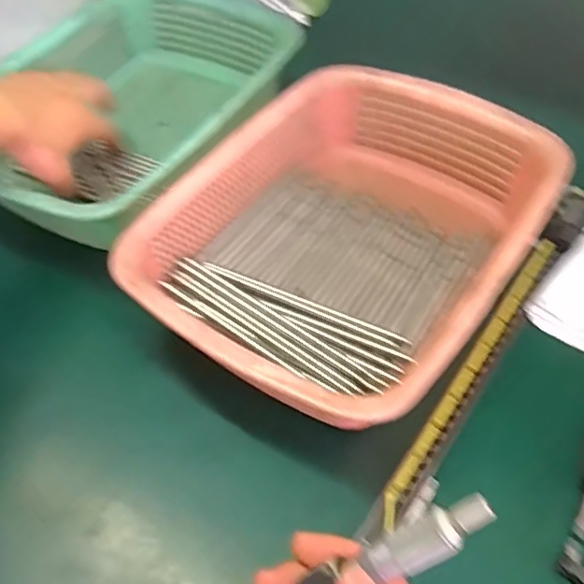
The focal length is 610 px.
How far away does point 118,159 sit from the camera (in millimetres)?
564

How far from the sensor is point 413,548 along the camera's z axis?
0.841 feet

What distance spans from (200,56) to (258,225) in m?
0.254

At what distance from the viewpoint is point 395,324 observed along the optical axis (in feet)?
1.399

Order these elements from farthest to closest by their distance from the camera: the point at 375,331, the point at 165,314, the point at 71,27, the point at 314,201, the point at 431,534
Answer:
the point at 71,27 > the point at 314,201 > the point at 375,331 > the point at 165,314 > the point at 431,534

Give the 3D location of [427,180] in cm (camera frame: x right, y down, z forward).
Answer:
(11.6, -9.5, 52.9)

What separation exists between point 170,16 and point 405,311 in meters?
0.400

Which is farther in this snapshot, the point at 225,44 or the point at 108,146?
the point at 225,44

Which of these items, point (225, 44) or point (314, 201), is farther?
point (225, 44)

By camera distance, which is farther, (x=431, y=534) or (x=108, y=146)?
(x=108, y=146)

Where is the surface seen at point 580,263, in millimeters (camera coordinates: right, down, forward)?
(222, -22, 480)

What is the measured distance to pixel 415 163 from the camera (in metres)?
0.531

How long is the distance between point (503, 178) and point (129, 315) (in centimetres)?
31.4

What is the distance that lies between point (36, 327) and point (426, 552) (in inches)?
13.44

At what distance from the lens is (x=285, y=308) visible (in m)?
0.425

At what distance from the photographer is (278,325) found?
415 mm

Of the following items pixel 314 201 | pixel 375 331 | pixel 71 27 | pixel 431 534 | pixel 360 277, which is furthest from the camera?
pixel 71 27

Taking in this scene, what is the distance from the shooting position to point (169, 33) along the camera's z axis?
24.74 inches

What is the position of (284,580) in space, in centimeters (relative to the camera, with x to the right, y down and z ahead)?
(-0.3, 13.2, 27.6)

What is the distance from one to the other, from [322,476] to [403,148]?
0.293 metres

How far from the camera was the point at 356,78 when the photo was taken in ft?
1.693

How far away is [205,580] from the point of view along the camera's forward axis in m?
0.336
